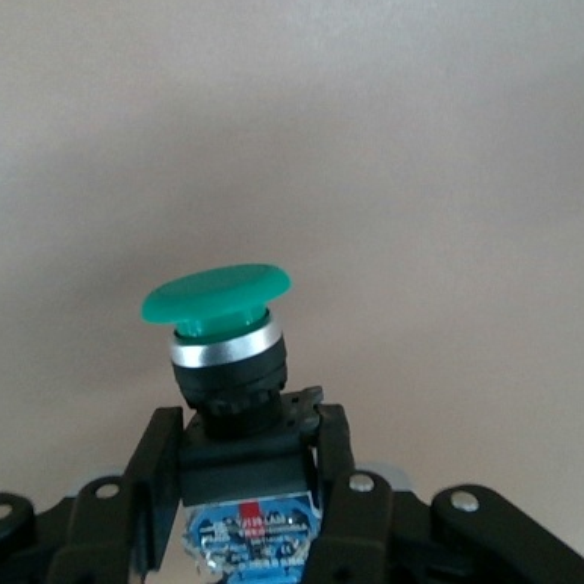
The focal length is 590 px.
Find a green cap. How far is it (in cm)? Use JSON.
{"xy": [214, 304], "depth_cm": 14.1}
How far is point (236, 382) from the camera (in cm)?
14.1
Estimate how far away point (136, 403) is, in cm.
38.5
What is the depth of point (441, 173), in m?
0.343
